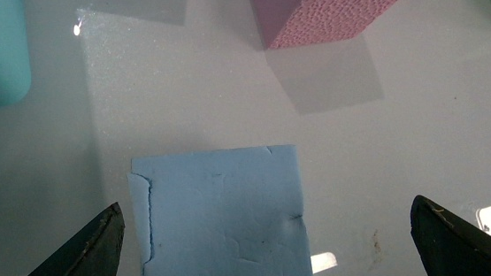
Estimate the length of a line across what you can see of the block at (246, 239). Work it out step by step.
Actual size ≈ 5.4 cm
Opposite edges: (141, 252), (305, 233)
Size in the image = √((305 − 141)² + (252 − 233)²) = 165 px
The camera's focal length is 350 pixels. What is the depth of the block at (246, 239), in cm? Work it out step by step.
Depth = focal length × actual size / size in the image = 350 × 5.4 / 165 = 11.5 cm
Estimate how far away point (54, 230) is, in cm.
16.2
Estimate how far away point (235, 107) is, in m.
0.196
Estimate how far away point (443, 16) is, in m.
0.247
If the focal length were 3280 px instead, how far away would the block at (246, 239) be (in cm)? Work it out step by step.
Depth = focal length × actual size / size in the image = 3280 × 5.4 / 165 = 107.3 cm
